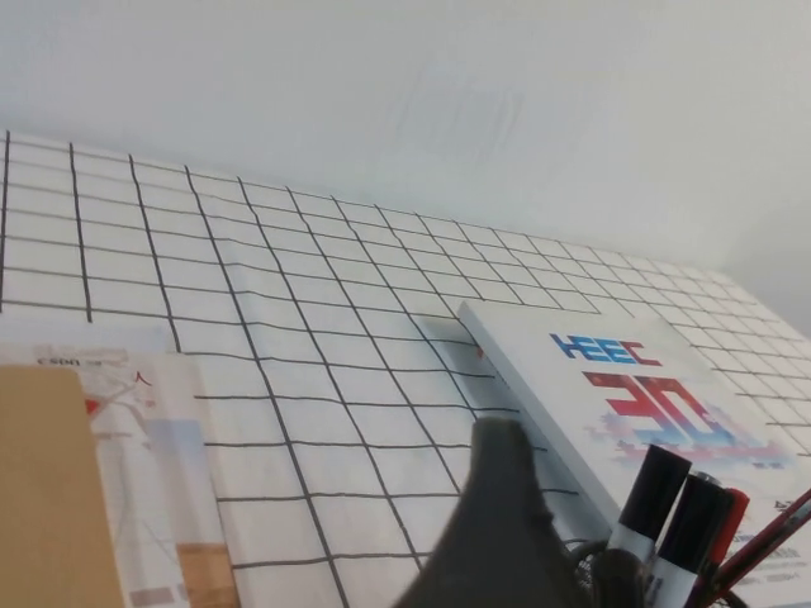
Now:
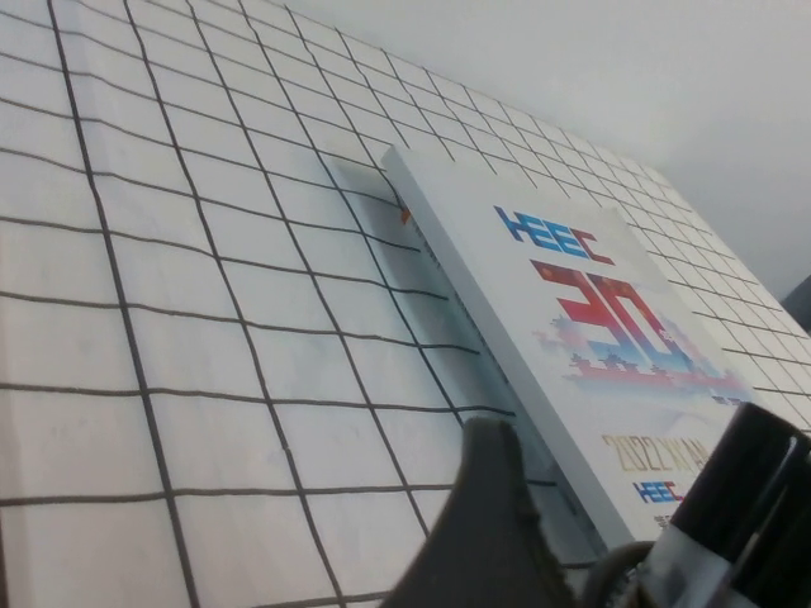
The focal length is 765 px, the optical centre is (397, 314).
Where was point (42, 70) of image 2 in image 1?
[218, 294]
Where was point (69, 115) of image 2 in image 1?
[239, 323]
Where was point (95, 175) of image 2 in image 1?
[261, 360]
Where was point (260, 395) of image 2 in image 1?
[381, 493]
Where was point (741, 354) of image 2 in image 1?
[801, 426]
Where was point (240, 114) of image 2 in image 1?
[349, 297]
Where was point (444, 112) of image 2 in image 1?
[510, 261]
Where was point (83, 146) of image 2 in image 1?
[250, 342]
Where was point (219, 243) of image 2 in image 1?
[345, 393]
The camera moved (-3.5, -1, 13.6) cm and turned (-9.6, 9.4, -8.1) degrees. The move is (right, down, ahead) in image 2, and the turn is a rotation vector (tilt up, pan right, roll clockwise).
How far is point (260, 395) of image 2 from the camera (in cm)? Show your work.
In image 1: (381, 493)
Lens distortion: small
Without the rotation = (381, 493) rotated by (9.6, -9.4, 8.1) degrees = (240, 351)
Disparity in y = 351 - 395 = -44 px
Pixels from centre = 351 - 314 = 37 px
Depth = (focal length * move down - pixels from centre * move ahead) / disparity = (765 * (-1) - 37 * 13.6) / (-44) = (-765 - 503.2) / (-44) = -1268.2 / (-44) = 28.8 cm
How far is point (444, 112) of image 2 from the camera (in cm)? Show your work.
In image 1: (510, 261)
Lens distortion: small
Without the rotation = (510, 261) rotated by (9.6, -9.4, 8.1) degrees = (401, 139)
Disparity in x = 401 - 444 = -43 px
Pixels from centre = 401 - 397 = 4 px
Depth = (focal length * move right - pixels from centre * move ahead) / disparity = (765 * (-3.5) - 4 * 13.6) / (-43) = (-2677.5 - 54.4) / (-43) = -2731.9 / (-43) = 63.5 cm
